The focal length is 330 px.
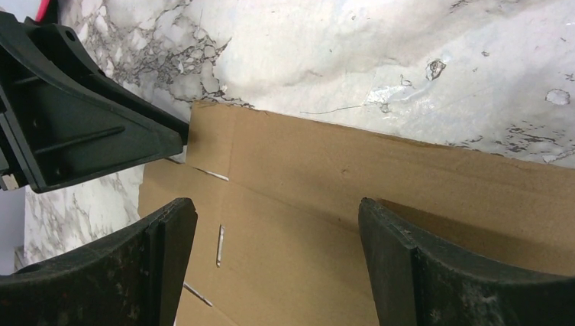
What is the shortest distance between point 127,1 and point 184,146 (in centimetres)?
16.2

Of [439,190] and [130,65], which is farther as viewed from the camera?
[130,65]

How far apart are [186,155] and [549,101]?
0.699ft

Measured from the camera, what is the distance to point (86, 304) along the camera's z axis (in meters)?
0.070

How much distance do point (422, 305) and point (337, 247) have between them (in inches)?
3.39

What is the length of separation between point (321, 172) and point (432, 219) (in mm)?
57

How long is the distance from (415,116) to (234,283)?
0.153 meters

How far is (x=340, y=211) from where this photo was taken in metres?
0.163

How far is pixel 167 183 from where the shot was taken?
265 millimetres

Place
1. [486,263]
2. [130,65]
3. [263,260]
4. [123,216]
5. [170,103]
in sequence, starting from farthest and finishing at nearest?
[123,216] → [130,65] → [170,103] → [263,260] → [486,263]

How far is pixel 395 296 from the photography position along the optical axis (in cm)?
9.9

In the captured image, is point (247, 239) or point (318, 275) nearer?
point (318, 275)

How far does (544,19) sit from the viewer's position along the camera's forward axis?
109mm

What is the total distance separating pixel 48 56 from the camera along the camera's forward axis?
21.6 centimetres

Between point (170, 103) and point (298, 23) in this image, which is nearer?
point (298, 23)

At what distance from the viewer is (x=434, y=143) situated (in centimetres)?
13.3

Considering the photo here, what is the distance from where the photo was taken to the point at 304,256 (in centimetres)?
17.8

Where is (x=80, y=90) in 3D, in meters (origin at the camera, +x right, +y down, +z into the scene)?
(-0.119, -0.041, 0.188)

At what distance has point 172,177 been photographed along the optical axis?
26.1cm

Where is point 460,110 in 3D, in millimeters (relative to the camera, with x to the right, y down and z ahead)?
(66, -20, 127)

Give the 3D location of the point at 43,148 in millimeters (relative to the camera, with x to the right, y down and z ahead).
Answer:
(-141, -9, 189)

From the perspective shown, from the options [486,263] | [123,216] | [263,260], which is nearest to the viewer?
[486,263]
